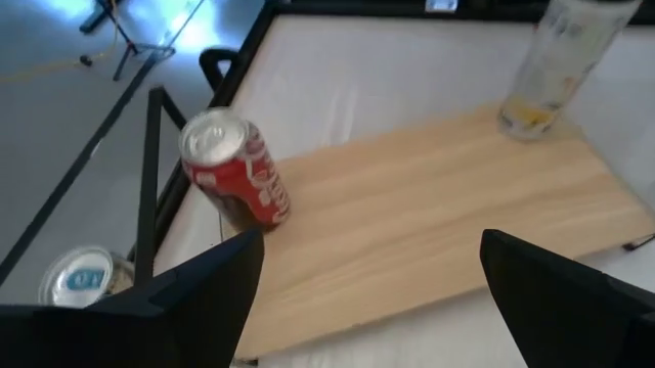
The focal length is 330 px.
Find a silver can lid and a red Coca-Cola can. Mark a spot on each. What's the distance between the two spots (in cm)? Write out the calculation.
Silver can lid: at (78, 275), depth ≈ 23.6 cm
Red Coca-Cola can: at (228, 164), depth ≈ 23.9 cm
Gap across the image ≈ 13.5 cm
Depth gap = 23.9 − 23.6 = 0.3 cm
Straight-line distance = √(gap across the image² + depth gap²) = √(13.5² + 0.3²) = 13.5 cm
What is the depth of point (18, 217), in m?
1.511
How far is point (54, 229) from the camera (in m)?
1.453
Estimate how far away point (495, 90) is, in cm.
46.6
